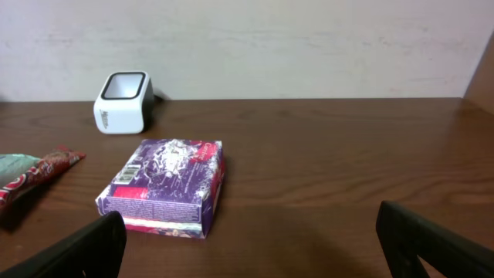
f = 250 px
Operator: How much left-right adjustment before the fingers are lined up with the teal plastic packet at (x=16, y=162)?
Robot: Left: 32.1 centimeters.
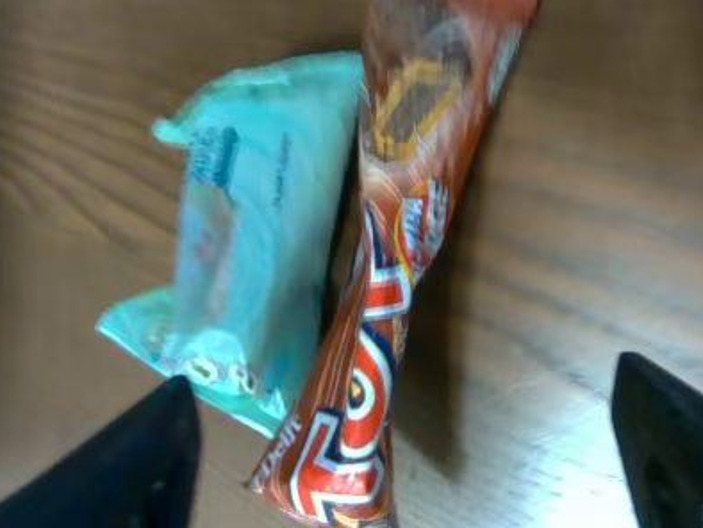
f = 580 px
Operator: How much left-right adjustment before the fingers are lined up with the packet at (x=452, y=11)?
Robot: Right: 1.7 centimeters.
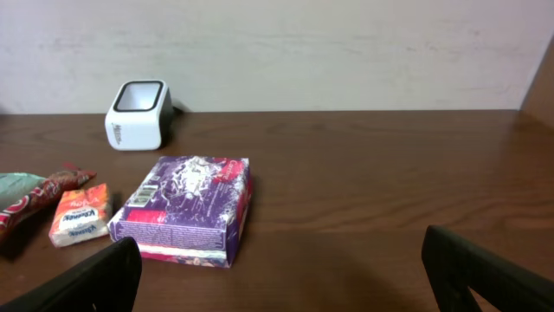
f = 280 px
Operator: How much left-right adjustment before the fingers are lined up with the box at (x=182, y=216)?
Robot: Left: 8.6 centimeters.
